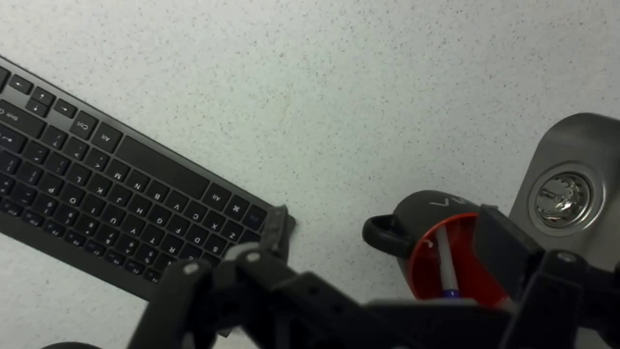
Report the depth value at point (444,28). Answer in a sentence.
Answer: It's about 30.7 cm away.
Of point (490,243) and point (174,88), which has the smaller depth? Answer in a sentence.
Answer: Point (490,243) is closest.
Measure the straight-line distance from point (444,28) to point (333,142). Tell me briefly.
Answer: Somewhere around 13.7 cm.
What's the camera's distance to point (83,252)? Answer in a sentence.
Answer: It's roughly 32.1 cm from the lens.
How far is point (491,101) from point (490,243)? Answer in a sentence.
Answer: The distance is about 22.1 cm.
